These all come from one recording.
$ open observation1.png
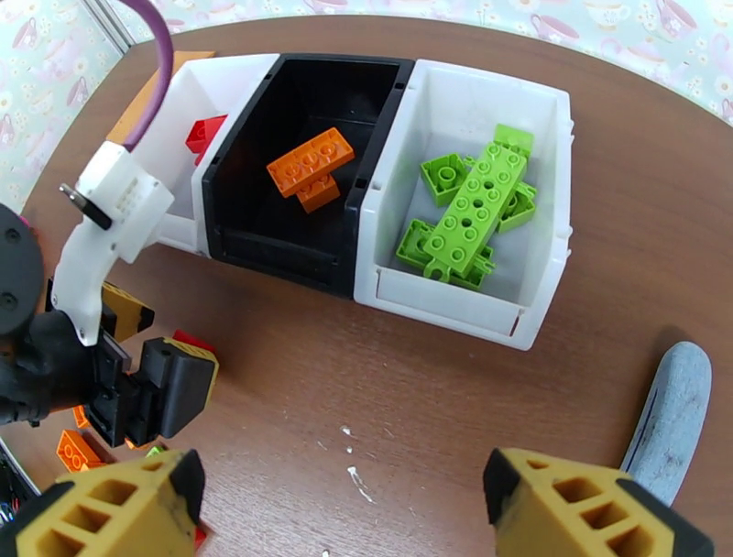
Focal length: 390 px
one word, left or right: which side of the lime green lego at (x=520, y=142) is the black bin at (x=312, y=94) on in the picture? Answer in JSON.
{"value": "left"}
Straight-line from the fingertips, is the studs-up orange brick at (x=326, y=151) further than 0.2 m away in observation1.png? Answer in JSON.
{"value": true}
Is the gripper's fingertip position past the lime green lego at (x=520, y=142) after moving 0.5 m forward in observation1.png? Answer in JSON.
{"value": true}
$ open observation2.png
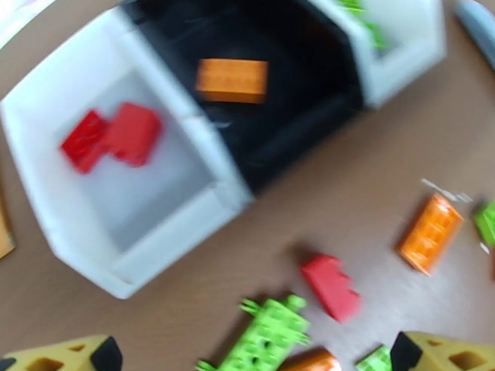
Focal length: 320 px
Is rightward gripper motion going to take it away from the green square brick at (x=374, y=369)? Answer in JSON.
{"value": false}
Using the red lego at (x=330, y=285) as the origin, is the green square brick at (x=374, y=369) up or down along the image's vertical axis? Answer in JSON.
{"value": "down"}
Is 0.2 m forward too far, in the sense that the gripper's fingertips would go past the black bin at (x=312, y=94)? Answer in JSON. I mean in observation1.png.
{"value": false}
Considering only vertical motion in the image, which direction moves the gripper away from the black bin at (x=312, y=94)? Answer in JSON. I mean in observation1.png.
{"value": "down"}
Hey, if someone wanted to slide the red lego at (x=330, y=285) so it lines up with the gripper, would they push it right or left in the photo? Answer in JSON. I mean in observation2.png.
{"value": "left"}
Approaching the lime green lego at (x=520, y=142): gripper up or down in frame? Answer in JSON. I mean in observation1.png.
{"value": "up"}
